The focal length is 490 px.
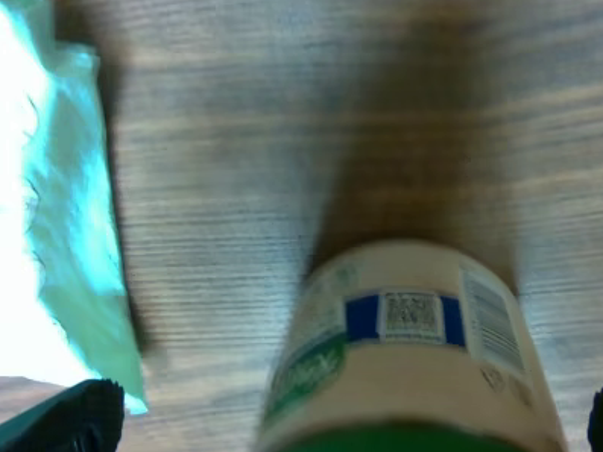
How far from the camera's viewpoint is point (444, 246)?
0.422 feet

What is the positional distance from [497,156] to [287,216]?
5.6cm

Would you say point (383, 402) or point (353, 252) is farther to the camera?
point (353, 252)

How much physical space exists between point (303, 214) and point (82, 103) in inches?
2.24

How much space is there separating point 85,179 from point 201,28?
46 millimetres

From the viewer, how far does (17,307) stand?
0.411ft

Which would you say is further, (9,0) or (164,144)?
(164,144)

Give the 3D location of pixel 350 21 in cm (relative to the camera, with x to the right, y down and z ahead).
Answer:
(1.1, -4.5, 10.8)

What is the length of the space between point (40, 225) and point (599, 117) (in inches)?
5.07

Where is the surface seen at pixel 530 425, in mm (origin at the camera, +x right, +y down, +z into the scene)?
(39, 34, 80)

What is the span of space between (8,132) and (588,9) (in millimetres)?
121

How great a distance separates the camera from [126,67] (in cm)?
12.2

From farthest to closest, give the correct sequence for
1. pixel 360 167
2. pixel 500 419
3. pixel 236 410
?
pixel 236 410, pixel 360 167, pixel 500 419

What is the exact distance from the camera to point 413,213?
12.7cm

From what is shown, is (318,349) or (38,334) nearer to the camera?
(318,349)

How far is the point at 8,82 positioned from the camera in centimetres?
9.8

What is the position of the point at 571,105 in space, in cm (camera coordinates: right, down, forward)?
(6.2, -2.8, 10.7)

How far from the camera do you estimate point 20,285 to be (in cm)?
12.1

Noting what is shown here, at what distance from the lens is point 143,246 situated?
0.482ft

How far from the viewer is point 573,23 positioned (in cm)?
9.9

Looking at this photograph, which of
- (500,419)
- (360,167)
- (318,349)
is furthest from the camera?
(360,167)

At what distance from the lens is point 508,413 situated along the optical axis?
3.13 inches
